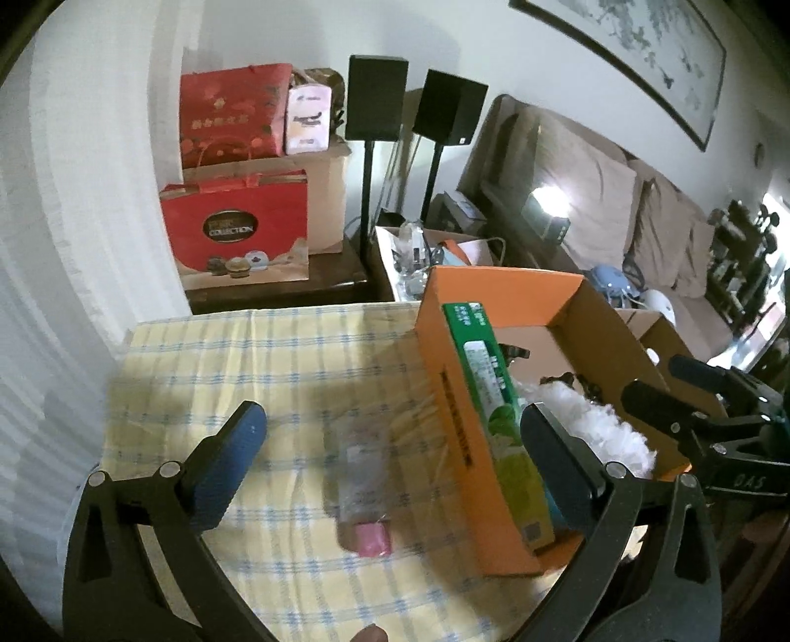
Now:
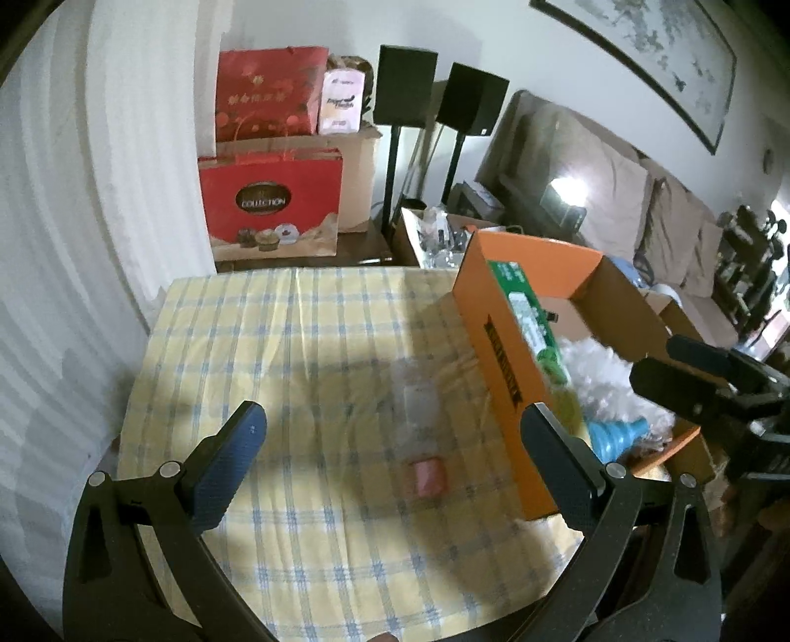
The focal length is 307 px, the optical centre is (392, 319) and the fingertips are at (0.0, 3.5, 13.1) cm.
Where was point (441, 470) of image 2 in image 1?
[386, 533]
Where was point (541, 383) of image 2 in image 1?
[487, 453]
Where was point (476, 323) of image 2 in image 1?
[435, 368]
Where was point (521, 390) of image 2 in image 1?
[472, 453]
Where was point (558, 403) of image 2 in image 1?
[510, 469]
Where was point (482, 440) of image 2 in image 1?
[435, 495]
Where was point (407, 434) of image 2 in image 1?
[351, 495]
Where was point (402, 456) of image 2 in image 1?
[346, 516]
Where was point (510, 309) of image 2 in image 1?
[463, 363]
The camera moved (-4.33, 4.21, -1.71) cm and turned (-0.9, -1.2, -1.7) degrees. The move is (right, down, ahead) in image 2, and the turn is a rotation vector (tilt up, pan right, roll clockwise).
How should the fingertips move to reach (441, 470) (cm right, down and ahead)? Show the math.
Match in image 1: (386, 533)
Lens distortion: too large to triangulate
Depth: about 21.0 cm
Right of the camera: about 3.8 cm
Down from the camera: about 11.4 cm
Offset = (right, down, depth) - fingertips = (3.8, 11.4, 21.0) - (0.0, 3.5, 13.1) = (3.8, 7.9, 7.9) cm
Would the fingertips close on that exact spot? no
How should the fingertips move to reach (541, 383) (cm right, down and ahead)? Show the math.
Match in image 1: (487, 453)
Lens distortion: too large to triangulate
Depth: about 20.0 cm
Right of the camera: about 10.8 cm
Down from the camera: about 4.6 cm
Offset = (right, down, depth) - fingertips = (10.8, 4.6, 20.0) - (0.0, 3.5, 13.1) = (10.8, 1.1, 6.9) cm
Would the fingertips close on that exact spot? no
